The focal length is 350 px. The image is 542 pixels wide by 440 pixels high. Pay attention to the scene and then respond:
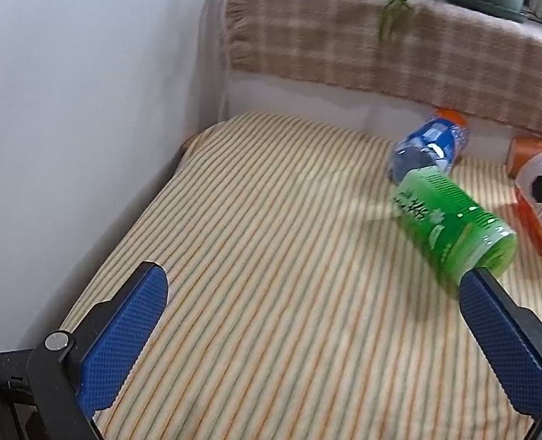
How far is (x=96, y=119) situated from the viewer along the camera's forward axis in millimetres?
308

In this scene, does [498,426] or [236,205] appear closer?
[498,426]

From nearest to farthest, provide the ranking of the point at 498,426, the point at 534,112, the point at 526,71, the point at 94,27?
the point at 498,426 → the point at 94,27 → the point at 526,71 → the point at 534,112

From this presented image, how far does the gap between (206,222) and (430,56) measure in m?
0.33

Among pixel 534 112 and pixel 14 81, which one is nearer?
pixel 14 81

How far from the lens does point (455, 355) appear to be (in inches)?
8.85

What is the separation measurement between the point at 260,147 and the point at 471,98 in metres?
0.28

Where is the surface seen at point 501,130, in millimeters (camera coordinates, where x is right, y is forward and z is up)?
(307, 386, 112)

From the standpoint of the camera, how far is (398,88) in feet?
1.34

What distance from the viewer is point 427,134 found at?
13.56 inches

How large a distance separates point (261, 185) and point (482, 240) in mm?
228

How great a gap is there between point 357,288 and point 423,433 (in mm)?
130

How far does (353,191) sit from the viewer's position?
1.212ft

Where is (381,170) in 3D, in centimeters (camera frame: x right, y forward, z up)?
(13.0, 39.9, 5.7)

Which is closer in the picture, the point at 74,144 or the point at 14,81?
the point at 14,81

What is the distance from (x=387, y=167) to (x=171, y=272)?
274 mm

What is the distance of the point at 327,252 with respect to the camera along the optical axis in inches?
12.08

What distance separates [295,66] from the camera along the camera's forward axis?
43.7cm

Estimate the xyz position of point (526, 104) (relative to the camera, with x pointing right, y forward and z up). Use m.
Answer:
(0.329, 0.348, 0.140)

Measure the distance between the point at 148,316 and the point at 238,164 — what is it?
1.032ft

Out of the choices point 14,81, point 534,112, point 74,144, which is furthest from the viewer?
point 534,112

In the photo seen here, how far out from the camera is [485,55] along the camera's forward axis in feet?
1.09

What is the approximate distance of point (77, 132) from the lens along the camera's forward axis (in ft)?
0.95
